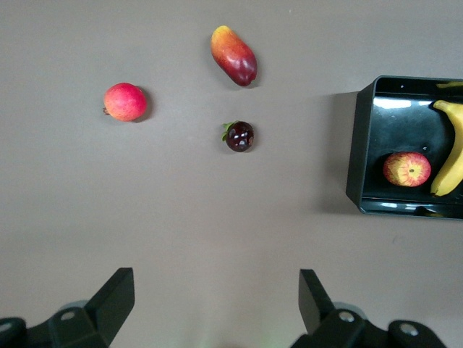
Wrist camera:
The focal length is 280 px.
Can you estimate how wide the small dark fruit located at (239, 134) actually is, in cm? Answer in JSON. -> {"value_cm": 6.3}
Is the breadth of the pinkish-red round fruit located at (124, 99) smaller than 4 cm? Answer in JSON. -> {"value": false}
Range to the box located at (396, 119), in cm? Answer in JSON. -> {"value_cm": 57.2}
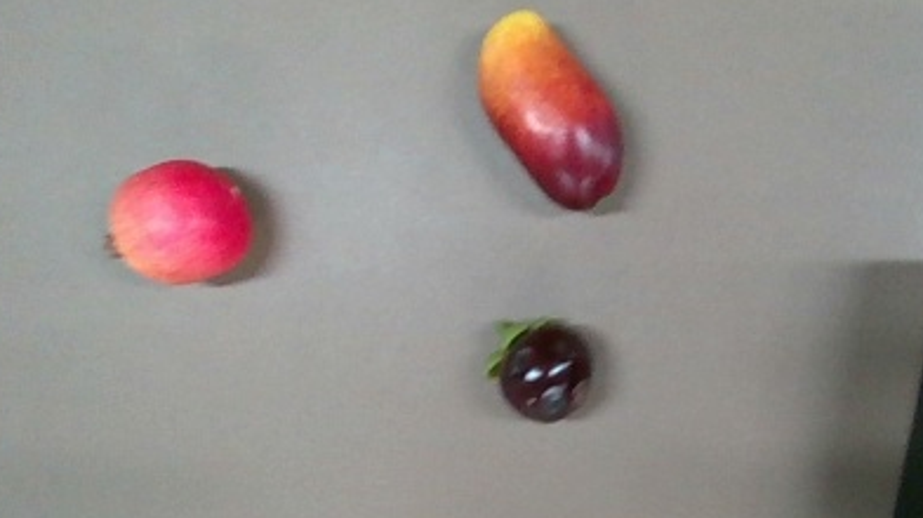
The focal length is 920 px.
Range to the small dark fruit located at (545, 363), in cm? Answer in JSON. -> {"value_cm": 54.0}
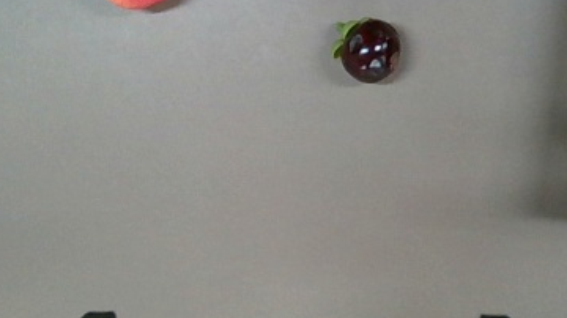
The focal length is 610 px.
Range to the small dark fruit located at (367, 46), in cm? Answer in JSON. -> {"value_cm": 57.2}
